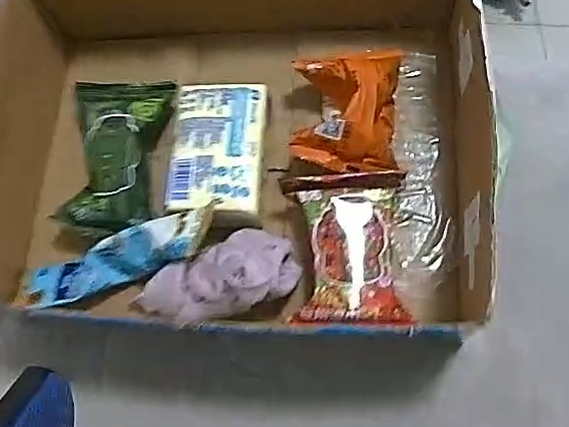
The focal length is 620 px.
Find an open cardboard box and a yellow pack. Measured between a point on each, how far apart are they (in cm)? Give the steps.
Open cardboard box: at (1, 138), depth ~ 39.8 cm
Yellow pack: at (218, 145), depth ~ 40.2 cm
Difference across the image ~ 16.2 cm
Depth difference = 40.2 - 39.8 = 0.4 cm
Straight-line distance = sqrt(difference across the image**2 + depth difference**2) = sqrt(16.2**2 + 0.4**2) = 16.2 cm
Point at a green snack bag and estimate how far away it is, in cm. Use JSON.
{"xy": [111, 148], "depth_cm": 40.6}
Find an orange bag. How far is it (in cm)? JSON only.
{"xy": [347, 110], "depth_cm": 42.4}
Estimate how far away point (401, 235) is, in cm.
41.0
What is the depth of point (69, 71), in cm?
48.2
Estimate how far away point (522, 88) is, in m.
0.454
